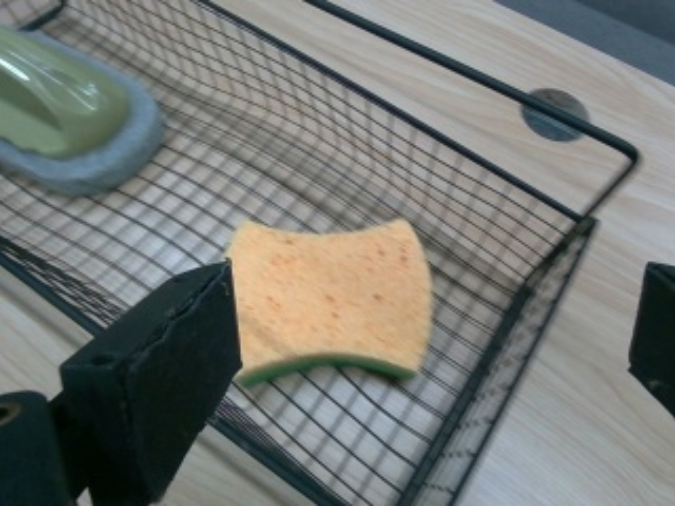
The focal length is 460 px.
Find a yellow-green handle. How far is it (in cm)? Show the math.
Location: (43, 100)
Edge pixels: (1, 139), (48, 44)
Size in pixels = sqrt((48 - 1)^2 + (139 - 44)^2) = 106 px
Real size ≈ 5.6 cm
Distance from the camera = focal length * real size / size in pixels = 460 * 5.6 / 106 = 24.3 cm
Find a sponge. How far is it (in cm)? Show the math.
Location: (332, 289)
Edge pixels: (328, 235), (333, 364)
Size in pixels = sqrt((333 - 328)^2 + (364 - 235)^2) = 129 px
Real size ≈ 6.2 cm
Distance from the camera = focal length * real size / size in pixels = 460 * 6.2 / 129 = 22.1 cm
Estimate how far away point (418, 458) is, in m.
0.211
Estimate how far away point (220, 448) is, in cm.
20.6
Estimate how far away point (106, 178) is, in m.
0.251
